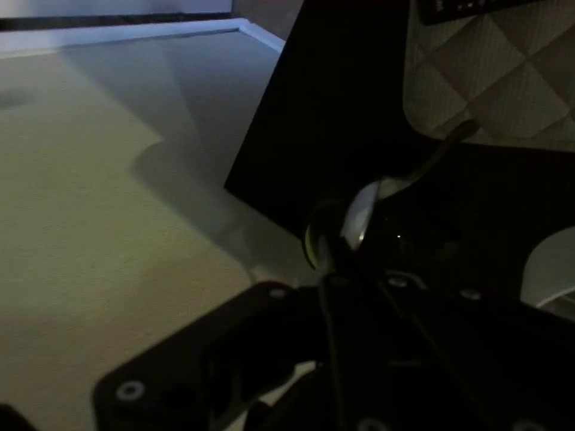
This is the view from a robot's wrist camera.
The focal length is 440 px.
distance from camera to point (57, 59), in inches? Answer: 25.8 in.
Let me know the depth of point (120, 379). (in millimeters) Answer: 85 mm.
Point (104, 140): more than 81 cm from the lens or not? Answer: No.
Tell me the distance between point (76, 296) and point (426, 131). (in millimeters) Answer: 333 mm.
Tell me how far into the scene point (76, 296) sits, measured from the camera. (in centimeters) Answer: 34.5 cm.
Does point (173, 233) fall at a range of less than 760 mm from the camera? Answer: Yes.
